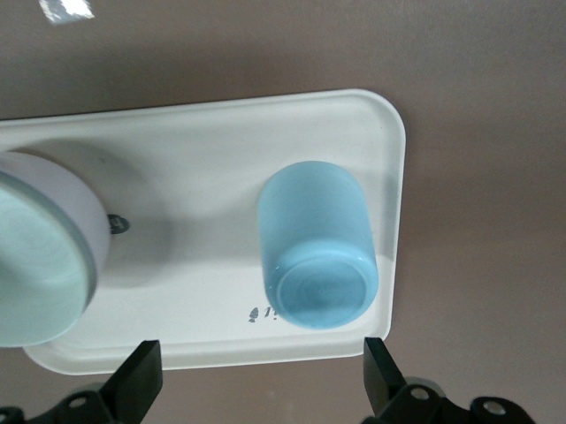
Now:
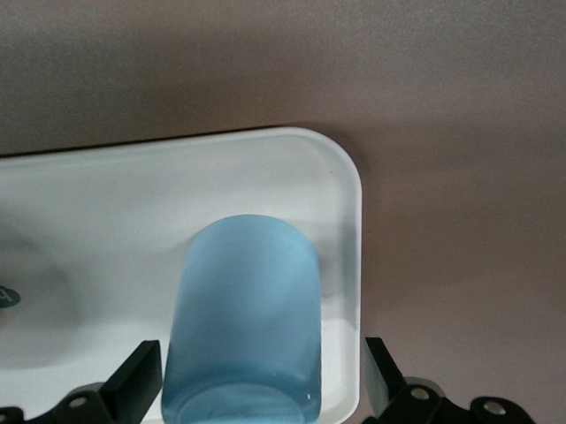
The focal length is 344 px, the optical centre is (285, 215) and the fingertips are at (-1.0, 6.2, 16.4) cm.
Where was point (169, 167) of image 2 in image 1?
[257, 119]
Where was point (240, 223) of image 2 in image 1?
[309, 166]
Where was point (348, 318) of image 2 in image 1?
[386, 253]
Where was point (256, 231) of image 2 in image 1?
[322, 171]
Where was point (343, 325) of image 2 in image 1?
[382, 259]
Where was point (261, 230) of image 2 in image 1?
[325, 171]
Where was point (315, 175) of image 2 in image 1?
[369, 130]
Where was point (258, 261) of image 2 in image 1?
[326, 190]
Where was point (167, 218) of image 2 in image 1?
[250, 162]
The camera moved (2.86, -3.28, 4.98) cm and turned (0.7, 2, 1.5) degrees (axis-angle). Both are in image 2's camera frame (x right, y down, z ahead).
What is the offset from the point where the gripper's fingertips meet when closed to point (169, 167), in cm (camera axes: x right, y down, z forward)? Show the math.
Same point in image 1: (257, 119)
Lens distortion: small
Corrected for the turn = (257, 119) rotated by (-0.7, -2, -1.5) degrees = (243, 124)
Disparity in x = 243 - 169 = 74 px
Pixels from centre = 243 - 285 = -42 px
Depth = (focal length * move right - pixels from centre * move ahead) / disparity = (344 * 2.86 - (-42) * 4.98) / 74 = (983.84 - (-209.16)) / 74 = 1193 / 74 = 16.1 cm
Right of the camera = (x - centre x) * depth / focal length = (169 - 285) * 16.1 / 344 = -5.4 cm
Down from the camera = (y - centre y) * depth / focal length = (167 - 215) * 16.1 / 344 = -2.2 cm
Offset = (right, down, depth) - fingertips = (-5.4, -2.2, 16.1) - (-1.0, 6.2, 16.4) = (-4.4, -8.4, -0.3) cm
If I closed now, would that point be between the fingertips? no
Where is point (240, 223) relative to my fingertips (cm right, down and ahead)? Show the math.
Same point in image 1: (309, 166)
Lens distortion: small
Corrected for the turn = (309, 166) rotated by (-0.7, -2, -1.5) degrees = (296, 170)
Disparity in x = 296 - 240 = 56 px
Pixels from centre = 296 - 285 = 11 px
Depth = (focal length * move right - pixels from centre * move ahead) / disparity = (344 * 2.86 - 11 * 4.98) / 56 = (983.84 - 54.78) / 56 = 929.06 / 56 = 16.6 cm
Right of the camera = (x - centre x) * depth / focal length = (240 - 285) * 16.6 / 344 = -2.2 cm
Down from the camera = (y - centre y) * depth / focal length = (223 - 215) * 16.6 / 344 = 0.4 cm
Offset = (right, down, depth) - fingertips = (-2.2, 0.4, 16.6) - (-1.0, 6.2, 16.4) = (-1.2, -5.8, 0.2) cm
If I closed now, would that point be between the fingertips? no
